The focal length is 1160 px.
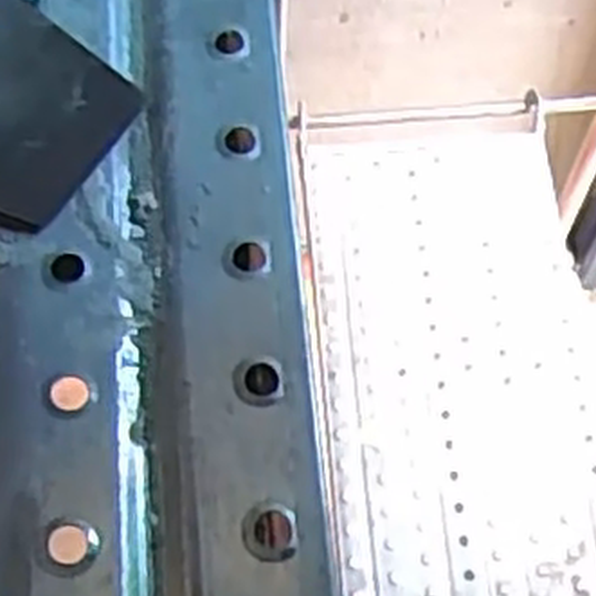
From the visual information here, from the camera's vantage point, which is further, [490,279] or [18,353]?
[490,279]

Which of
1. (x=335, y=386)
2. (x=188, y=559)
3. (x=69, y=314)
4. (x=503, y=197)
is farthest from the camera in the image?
(x=503, y=197)

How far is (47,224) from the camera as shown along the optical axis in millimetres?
432

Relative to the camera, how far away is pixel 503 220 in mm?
2052

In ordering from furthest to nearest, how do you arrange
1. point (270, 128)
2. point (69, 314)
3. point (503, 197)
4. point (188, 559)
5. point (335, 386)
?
point (503, 197) → point (335, 386) → point (270, 128) → point (69, 314) → point (188, 559)

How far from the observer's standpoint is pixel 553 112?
7.086 ft

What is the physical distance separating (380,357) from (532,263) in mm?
342

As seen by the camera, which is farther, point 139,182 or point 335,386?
point 335,386

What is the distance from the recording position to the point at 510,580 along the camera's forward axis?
5.677 feet

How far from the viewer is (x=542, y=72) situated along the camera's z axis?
256.9 cm

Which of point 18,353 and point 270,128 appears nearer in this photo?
point 18,353

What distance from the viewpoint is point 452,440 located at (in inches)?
71.97

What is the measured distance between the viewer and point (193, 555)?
377 millimetres

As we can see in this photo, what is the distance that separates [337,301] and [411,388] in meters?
0.20

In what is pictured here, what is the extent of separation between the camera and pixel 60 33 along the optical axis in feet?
1.57

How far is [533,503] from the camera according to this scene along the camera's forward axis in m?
1.79

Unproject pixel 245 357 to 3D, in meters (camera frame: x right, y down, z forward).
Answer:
(-0.019, 0.021, 0.413)

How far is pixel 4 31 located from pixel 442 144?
1690mm

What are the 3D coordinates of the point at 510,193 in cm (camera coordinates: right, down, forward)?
(37.4, -18.4, 208.6)

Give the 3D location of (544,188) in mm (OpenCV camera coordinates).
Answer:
(435, -194, 2097)

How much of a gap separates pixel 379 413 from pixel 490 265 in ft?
1.17

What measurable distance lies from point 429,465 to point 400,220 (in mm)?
463

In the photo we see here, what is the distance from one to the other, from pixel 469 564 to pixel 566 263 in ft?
1.88
